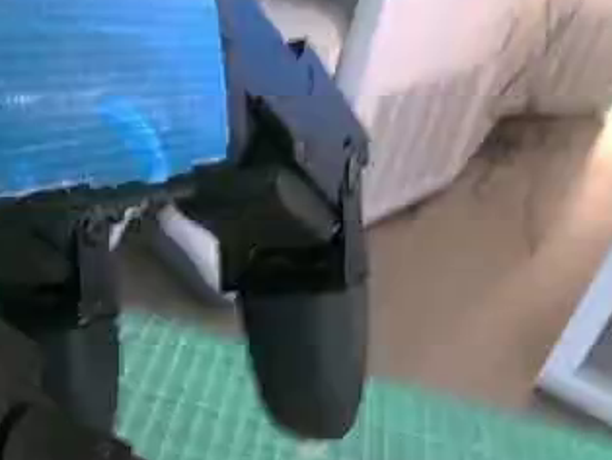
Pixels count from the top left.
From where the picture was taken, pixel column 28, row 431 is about 9 centimetres away.
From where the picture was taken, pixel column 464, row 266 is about 189 centimetres away.
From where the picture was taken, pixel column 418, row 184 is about 210 centimetres away.
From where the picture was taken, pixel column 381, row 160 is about 184 centimetres away.
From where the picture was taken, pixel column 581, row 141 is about 285 centimetres away.
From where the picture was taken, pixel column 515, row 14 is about 215 centimetres away.
